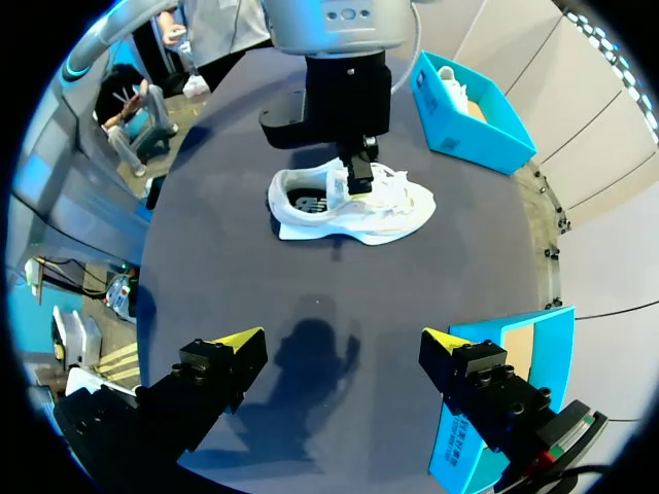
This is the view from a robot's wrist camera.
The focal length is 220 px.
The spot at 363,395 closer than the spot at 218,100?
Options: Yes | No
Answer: Yes
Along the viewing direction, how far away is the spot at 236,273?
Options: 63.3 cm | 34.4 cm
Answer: 34.4 cm
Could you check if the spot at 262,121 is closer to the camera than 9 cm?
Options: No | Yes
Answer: No
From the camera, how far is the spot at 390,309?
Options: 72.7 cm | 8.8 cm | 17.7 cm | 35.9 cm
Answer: 35.9 cm
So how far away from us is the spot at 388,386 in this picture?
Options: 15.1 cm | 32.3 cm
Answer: 32.3 cm
